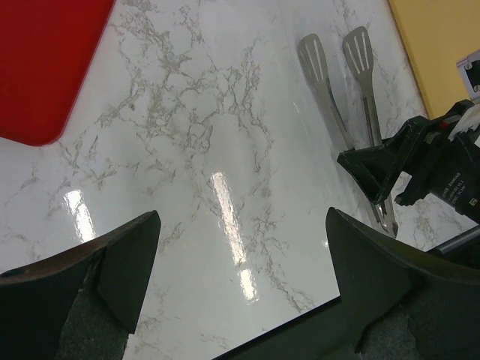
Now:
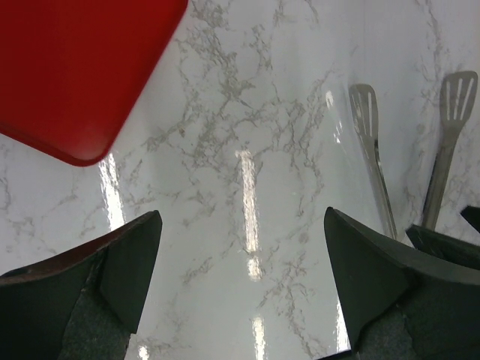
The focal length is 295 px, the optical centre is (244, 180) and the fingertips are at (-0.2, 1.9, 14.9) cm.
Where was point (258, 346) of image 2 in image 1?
[245, 307]
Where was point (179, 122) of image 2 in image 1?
[127, 97]
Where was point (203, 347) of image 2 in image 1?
[190, 316]
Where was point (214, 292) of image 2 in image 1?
[190, 257]
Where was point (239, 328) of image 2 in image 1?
[222, 290]
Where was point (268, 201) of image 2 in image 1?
[225, 161]
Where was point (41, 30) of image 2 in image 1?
out of view
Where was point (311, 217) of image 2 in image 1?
[268, 171]
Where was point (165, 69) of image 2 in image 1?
[106, 51]
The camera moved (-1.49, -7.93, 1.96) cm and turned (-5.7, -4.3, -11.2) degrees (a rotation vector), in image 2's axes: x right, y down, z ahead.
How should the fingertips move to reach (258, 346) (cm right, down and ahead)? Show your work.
Same point in image 1: (245, 307)
Lens distortion: small
Corrected for the turn = (245, 307) rotated by (5.7, 4.3, 11.2) degrees = (246, 274)
Disparity in y = 274 - 346 = -72 px
Pixels from centre = 274 - 180 = 94 px
Depth = (focal length · move down - pixels from centre · move ahead) / disparity = (295 · (-7.93) - 94 · 1.96) / (-72) = (-2339.35 - 184.24) / (-72) = -2523.59 / (-72) = 35.0 cm
Right of the camera ≈ 1.7 cm
Down from the camera ≈ 19.9 cm
From the fingertips = (right, down, depth) - fingertips = (1.7, 19.9, 35.0) - (-0.2, 1.9, 14.9) = (1.9, 18.0, 20.1) cm
Is that point where the fingertips would close? no
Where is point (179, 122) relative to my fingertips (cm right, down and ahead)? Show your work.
Same point in image 1: (127, 97)
Lens distortion: small
Corrected for the turn = (127, 97) rotated by (5.7, 4.3, 11.2) degrees = (169, 47)
Disparity in y = 47 - 122 = -75 px
Pixels from centre = 47 - 180 = -133 px
Depth = (focal length · move down - pixels from centre · move ahead) / disparity = (295 · (-7.93) - (-133) · 1.96) / (-75) = (-2339.35 - (-260.68)) / (-75) = -2078.67 / (-75) = 27.7 cm
Right of the camera = (x - centre x) · depth / focal length = (179 - 244) · 27.7 / 295 = -6.1 cm
Down from the camera = (y - centre y) · depth / focal length = (122 - 180) · 27.7 / 295 = -5.4 cm
From the fingertips = (right, down, depth) - fingertips = (-6.1, -5.4, 27.7) - (-0.2, 1.9, 14.9) = (-5.9, -7.3, 12.8) cm
Is that point where the fingertips would close? no
